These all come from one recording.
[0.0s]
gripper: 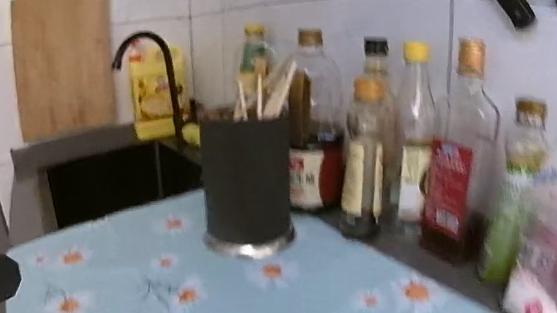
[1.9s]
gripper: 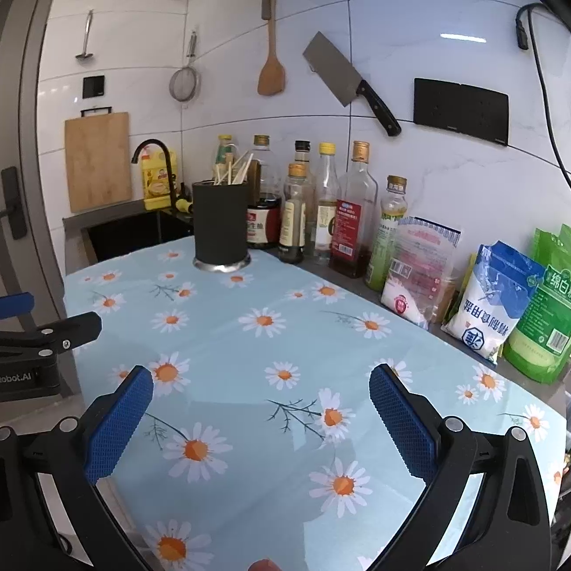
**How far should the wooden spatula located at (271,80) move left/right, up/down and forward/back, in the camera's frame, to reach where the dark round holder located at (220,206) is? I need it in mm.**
Left 101mm; down 375mm; back 60mm

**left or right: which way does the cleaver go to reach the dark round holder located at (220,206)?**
Left

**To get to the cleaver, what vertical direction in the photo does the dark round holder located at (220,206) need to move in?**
Up

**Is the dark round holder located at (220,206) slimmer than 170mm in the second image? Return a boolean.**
True

